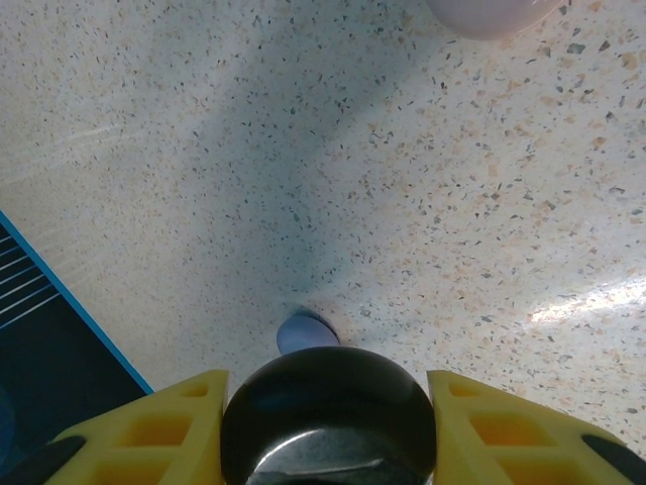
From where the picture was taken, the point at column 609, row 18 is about 12.1 cm away.
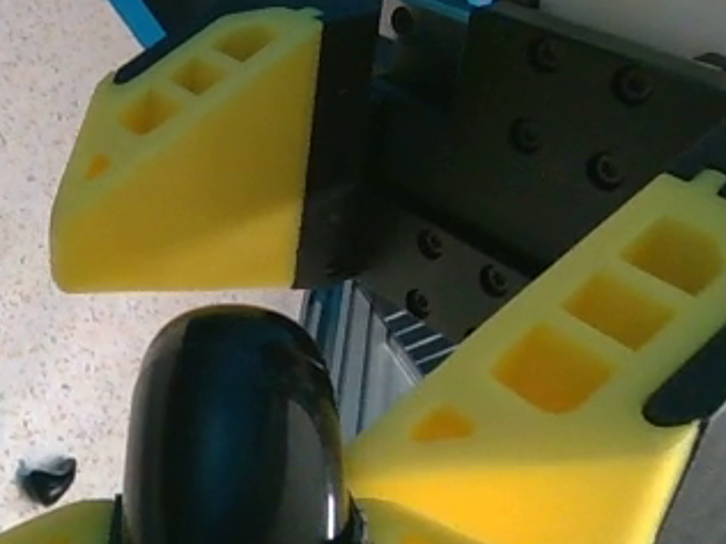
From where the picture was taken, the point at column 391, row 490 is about 10.0 cm away.
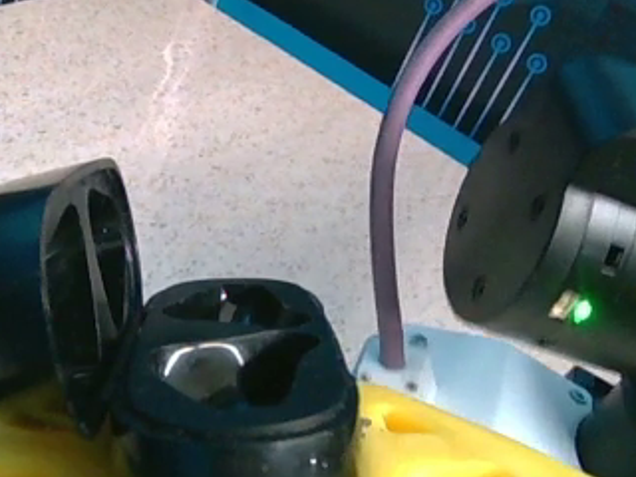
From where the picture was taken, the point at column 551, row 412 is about 27.3 cm away.
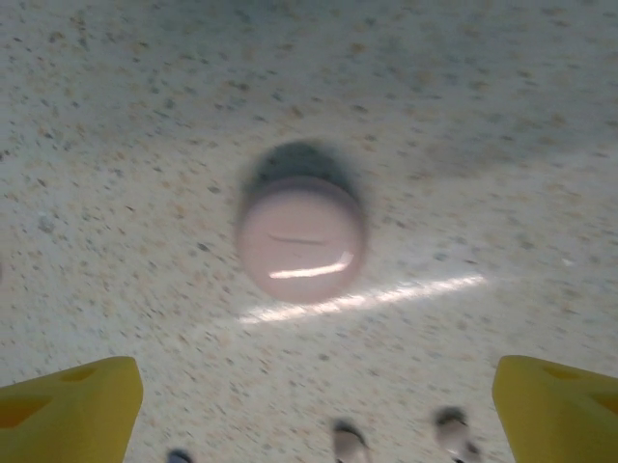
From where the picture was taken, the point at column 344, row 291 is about 16.1 cm away.
